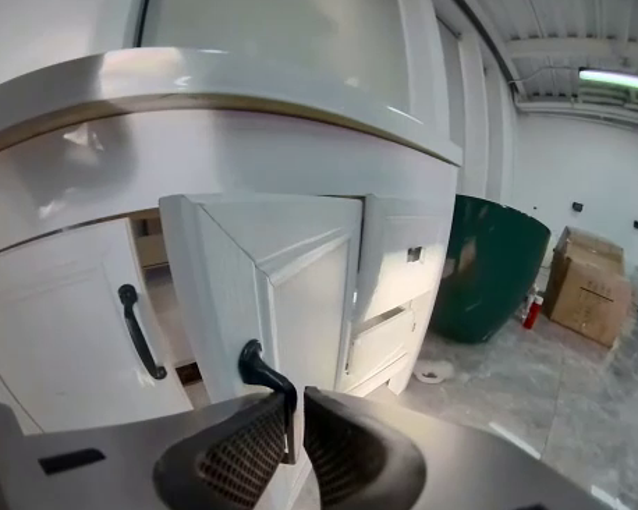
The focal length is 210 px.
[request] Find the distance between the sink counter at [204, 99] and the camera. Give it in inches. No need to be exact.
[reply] Roughly 6 inches.
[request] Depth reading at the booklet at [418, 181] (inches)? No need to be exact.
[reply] I don't see the booklet anywhere in the frame.
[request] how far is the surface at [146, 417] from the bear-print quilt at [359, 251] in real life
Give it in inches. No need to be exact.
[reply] I don't see a bear-print quilt.
